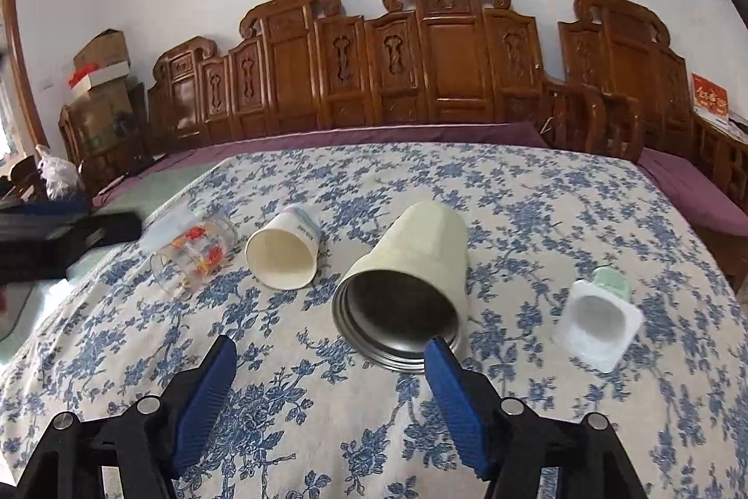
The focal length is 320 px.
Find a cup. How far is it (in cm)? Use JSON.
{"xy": [281, 253], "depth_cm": 31.2}
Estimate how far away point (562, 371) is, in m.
0.183
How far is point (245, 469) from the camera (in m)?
0.178
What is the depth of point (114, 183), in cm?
138.6
